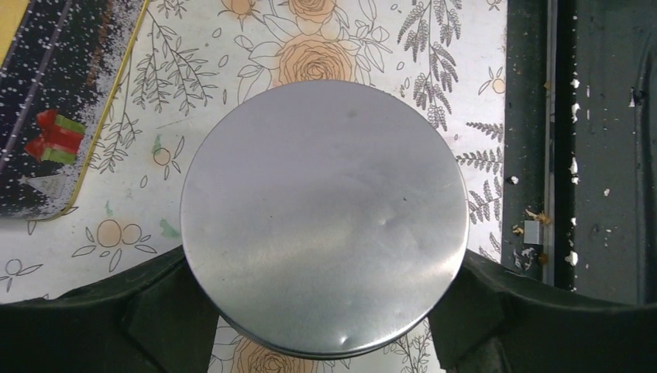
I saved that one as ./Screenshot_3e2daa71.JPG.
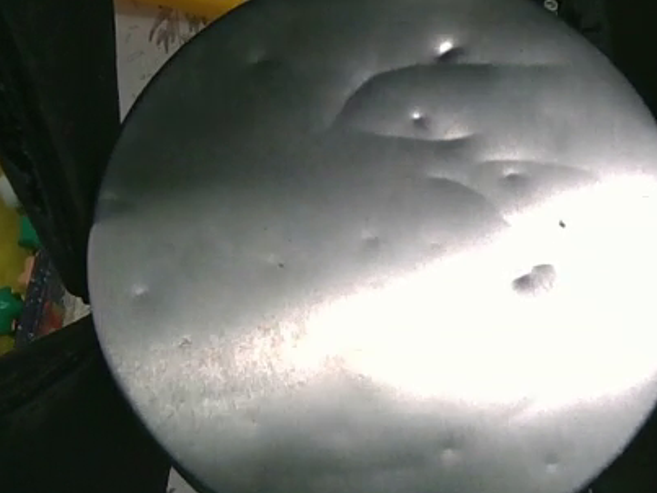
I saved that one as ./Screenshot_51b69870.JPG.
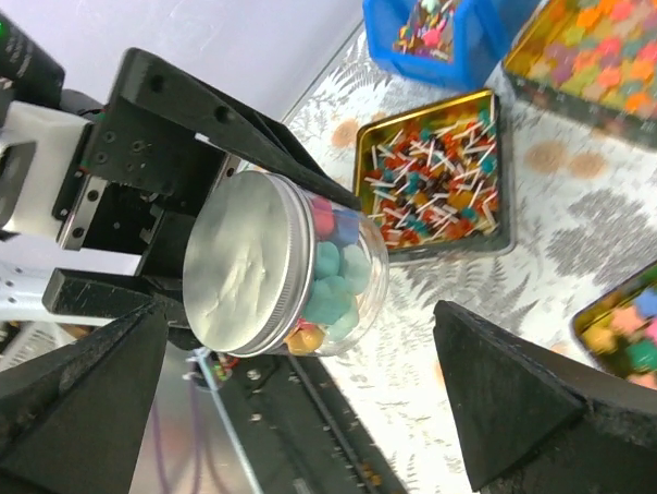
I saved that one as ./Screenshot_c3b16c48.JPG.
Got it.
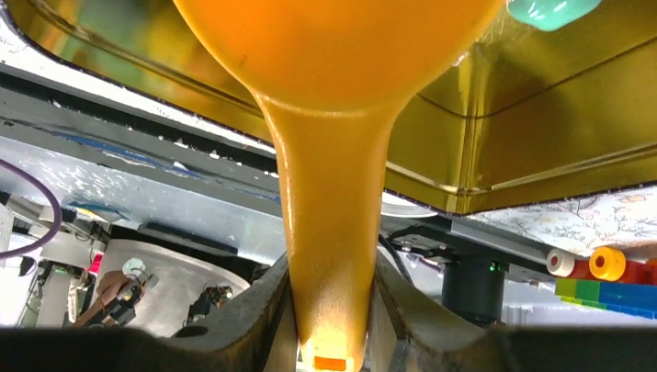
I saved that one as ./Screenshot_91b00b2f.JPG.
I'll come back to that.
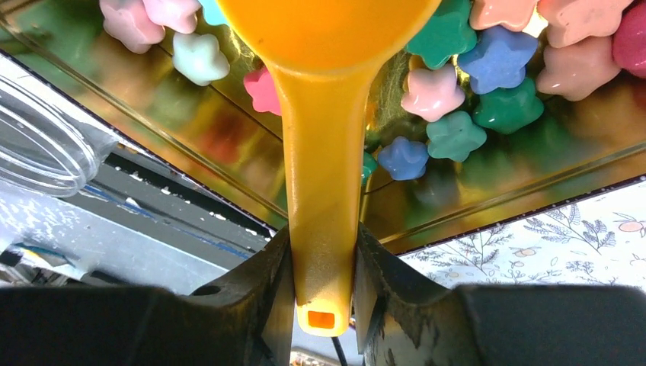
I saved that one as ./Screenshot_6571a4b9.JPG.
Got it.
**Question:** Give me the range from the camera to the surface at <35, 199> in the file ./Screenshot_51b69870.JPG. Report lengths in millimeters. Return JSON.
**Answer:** {"value_mm": 96}

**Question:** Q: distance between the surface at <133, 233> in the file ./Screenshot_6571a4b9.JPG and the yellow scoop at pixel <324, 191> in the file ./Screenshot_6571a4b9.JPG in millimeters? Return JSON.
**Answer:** {"value_mm": 362}

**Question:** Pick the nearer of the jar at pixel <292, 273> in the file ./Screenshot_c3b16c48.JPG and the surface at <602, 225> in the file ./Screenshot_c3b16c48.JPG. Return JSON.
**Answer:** {"value": "jar at pixel <292, 273> in the file ./Screenshot_c3b16c48.JPG"}

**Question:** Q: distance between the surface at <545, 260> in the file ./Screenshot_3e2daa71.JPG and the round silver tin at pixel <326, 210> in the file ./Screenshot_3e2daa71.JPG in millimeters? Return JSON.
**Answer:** {"value_mm": 166}

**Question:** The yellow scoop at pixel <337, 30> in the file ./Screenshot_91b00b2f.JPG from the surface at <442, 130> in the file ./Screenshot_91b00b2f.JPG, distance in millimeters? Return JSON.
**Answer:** {"value_mm": 113}

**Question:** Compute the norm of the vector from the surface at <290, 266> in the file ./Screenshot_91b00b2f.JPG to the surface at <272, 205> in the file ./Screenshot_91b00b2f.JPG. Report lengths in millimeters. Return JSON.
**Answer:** {"value_mm": 307}

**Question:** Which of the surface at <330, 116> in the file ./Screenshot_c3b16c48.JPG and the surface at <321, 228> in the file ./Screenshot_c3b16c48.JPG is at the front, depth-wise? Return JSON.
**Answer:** {"value": "surface at <321, 228> in the file ./Screenshot_c3b16c48.JPG"}

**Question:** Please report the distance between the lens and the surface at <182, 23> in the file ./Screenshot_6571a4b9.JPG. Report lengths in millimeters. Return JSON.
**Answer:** {"value_mm": 130}

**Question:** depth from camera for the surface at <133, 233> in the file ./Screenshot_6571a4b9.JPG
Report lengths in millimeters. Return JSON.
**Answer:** {"value_mm": 378}

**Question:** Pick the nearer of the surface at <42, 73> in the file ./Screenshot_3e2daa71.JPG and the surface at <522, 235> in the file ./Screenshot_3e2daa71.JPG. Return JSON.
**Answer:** {"value": "surface at <42, 73> in the file ./Screenshot_3e2daa71.JPG"}

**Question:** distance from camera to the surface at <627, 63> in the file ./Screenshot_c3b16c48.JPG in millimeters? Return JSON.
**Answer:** {"value_mm": 474}

